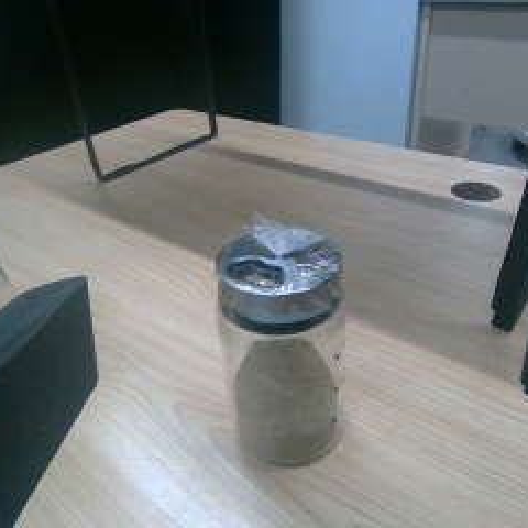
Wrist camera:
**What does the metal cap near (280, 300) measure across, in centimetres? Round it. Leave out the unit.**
6

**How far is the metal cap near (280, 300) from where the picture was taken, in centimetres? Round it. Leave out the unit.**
22

